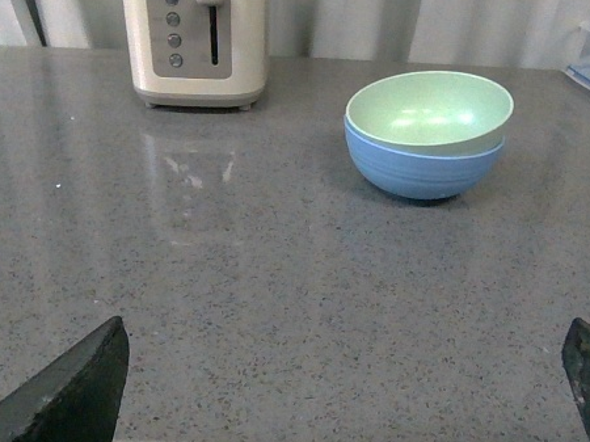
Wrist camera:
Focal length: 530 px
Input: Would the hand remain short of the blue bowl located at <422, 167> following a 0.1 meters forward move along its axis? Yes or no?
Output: Yes
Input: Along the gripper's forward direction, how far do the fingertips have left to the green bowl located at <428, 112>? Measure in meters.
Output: 0.398
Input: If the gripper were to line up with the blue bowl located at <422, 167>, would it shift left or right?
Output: right
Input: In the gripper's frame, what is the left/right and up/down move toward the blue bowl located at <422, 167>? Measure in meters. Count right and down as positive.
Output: [0.091, 0.090]
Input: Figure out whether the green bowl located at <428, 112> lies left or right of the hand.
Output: right
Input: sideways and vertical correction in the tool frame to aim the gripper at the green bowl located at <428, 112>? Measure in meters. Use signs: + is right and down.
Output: [0.119, 0.082]
